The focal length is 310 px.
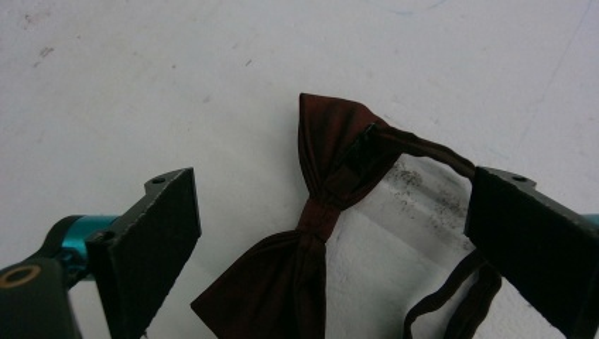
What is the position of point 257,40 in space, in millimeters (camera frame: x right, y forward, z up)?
(-25, 186, 78)

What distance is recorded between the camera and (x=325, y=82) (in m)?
0.17

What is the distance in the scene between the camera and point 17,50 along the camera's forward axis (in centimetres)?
19.1

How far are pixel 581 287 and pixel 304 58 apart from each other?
15.8 cm

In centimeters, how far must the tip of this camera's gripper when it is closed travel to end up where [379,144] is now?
3.7

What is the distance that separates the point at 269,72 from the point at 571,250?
15.5 cm

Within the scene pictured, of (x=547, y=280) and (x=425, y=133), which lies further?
(x=425, y=133)

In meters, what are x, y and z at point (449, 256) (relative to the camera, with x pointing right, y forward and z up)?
(0.071, 0.144, -0.041)

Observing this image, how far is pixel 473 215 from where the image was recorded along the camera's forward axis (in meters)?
0.10

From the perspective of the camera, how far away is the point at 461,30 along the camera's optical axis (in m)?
0.18

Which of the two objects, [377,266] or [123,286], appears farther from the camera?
[377,266]

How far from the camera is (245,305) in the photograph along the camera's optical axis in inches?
4.44

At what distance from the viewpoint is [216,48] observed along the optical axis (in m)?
0.18

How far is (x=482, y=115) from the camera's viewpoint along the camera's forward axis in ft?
0.54

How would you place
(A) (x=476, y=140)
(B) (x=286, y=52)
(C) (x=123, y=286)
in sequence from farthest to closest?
(B) (x=286, y=52) → (A) (x=476, y=140) → (C) (x=123, y=286)

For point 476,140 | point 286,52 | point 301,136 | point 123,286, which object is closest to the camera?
point 123,286

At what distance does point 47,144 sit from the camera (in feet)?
0.56

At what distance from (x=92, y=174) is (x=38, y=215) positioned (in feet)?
0.11

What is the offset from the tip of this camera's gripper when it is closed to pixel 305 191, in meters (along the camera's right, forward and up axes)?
(-0.005, 0.044, -0.005)

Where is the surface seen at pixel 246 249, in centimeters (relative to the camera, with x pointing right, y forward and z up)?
(-2.5, 14.8, -3.9)

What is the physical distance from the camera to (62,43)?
191 millimetres

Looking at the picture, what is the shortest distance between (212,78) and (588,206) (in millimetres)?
206

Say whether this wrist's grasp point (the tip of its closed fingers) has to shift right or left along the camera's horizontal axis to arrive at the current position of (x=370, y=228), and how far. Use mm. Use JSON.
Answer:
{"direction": "right", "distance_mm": 26}

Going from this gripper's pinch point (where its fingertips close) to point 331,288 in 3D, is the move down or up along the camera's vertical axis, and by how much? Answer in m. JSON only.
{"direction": "down", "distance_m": 0.049}

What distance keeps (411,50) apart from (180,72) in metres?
0.14

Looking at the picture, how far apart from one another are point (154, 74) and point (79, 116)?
48 mm

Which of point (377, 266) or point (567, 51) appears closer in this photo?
point (377, 266)
